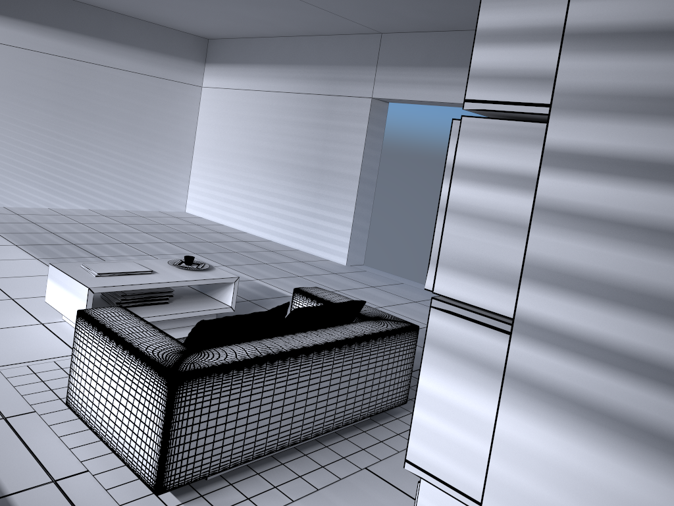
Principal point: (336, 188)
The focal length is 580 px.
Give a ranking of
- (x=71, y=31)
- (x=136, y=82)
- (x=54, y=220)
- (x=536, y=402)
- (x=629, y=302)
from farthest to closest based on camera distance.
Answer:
(x=136, y=82) > (x=71, y=31) > (x=54, y=220) > (x=536, y=402) > (x=629, y=302)

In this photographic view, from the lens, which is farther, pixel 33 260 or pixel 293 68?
pixel 293 68

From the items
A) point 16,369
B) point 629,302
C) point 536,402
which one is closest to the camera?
point 629,302

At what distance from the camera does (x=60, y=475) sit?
2.39 m

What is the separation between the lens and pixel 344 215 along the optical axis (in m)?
7.72

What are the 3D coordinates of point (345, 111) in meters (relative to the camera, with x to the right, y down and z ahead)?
(0.12, -1.04, 7.81)

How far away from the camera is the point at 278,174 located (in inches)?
341

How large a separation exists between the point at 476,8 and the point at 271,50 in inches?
159

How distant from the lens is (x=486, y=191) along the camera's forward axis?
125cm

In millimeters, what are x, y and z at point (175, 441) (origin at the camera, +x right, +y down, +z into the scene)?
(-626, 978, 2249)

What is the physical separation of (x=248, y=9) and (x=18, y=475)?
5.97m

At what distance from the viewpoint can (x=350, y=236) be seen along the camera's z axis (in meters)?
7.63

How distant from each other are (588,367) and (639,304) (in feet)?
0.42

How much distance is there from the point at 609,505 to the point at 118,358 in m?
2.11

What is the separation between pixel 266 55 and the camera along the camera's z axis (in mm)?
9008

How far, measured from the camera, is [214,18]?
322 inches

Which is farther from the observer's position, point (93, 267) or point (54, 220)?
point (54, 220)

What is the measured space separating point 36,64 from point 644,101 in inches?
347

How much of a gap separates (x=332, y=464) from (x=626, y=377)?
222cm

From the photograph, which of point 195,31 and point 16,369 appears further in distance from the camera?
point 195,31

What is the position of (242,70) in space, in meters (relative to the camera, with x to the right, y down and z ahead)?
(-1.53, -1.90, 9.39)

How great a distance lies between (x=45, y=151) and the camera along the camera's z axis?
8424 millimetres

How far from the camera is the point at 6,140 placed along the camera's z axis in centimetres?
804
